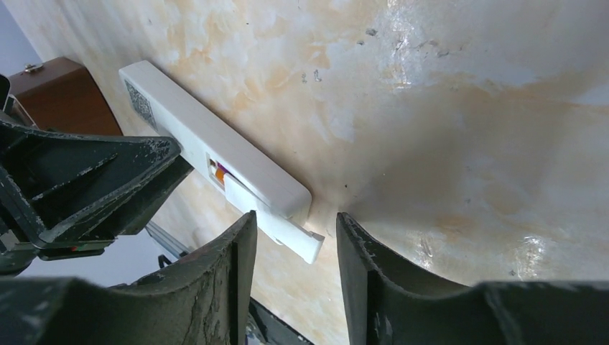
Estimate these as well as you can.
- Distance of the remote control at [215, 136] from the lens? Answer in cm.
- 16.7 centimeters
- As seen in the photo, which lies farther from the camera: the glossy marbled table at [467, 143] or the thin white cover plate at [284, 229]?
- the thin white cover plate
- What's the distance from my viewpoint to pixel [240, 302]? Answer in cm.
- 10.6 centimeters
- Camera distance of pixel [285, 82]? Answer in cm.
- 12.8 centimeters
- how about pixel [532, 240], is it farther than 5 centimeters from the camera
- yes
